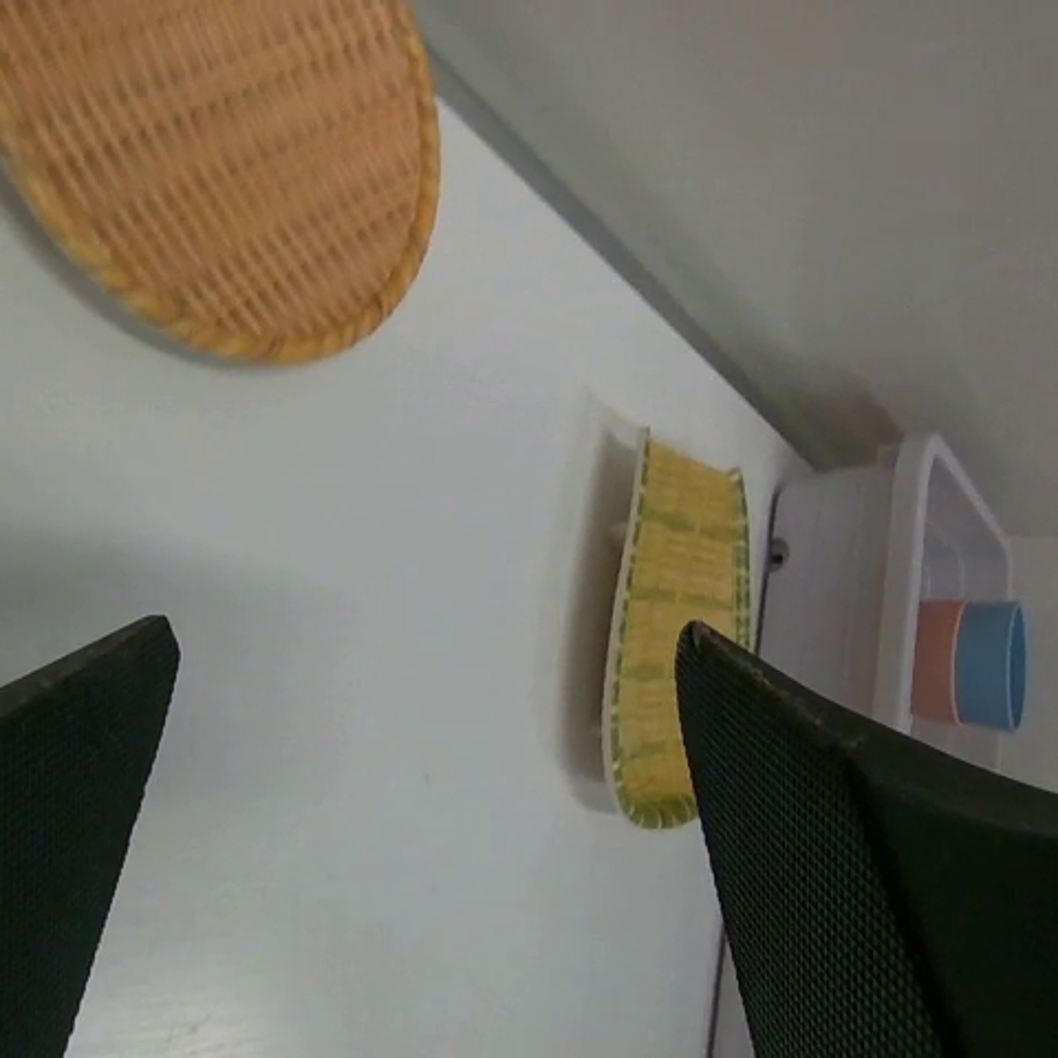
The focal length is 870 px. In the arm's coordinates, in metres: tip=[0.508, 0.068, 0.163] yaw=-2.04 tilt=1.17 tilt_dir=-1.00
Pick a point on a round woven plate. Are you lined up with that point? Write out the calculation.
Round woven plate: at (225, 155)
Where the gripper would land if it went straight down: (39, 604)
Offset right in the picture ≈ 0.048 m
Offset up in the picture ≈ 0.143 m
Picture right, in the arm's axes = (cos(yaw), sin(yaw)) = (cos(-2.04), sin(-2.04)) = (-0.452, -0.892)
Picture up, in the arm's axes = (-sin(yaw), cos(yaw)) = (0.892, -0.452)
Move = offset right · picture right + offset up · picture up = 0.048 · (-0.452, -0.892) + 0.143 · (0.892, -0.452) = (0.106, -0.107) m
New position = tip + move = (0.508, 0.068) + (0.106, -0.107) = (0.614, -0.039) m
Distance to move = √(0.106² + (-0.107)²) = 0.151 m
Lined up (within 0.02 m)? 0.151 ≥ 0.02, so no
